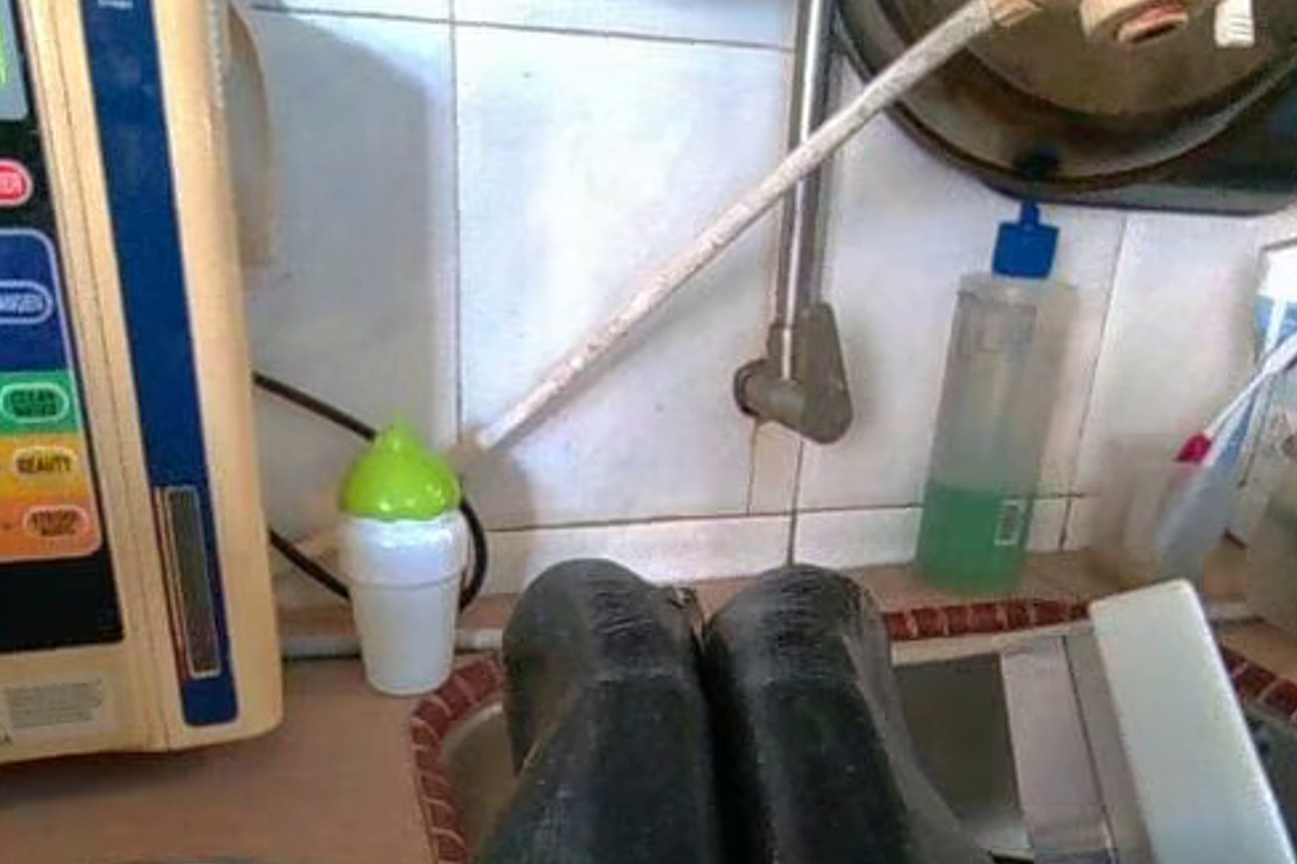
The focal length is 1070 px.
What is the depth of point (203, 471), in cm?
34.1
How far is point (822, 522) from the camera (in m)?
0.612
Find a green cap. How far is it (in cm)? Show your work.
Position in the image: (399, 485)
Endpoints: (362, 456), (428, 517)
Span in the image = √((428 − 362)² + (517 − 456)²) = 90 px
True span ≈ 3.6 cm
Depth = focal length × true span / span in the image = 1070 × 3.6 / 90 = 42.8 cm
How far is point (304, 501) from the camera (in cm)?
50.9
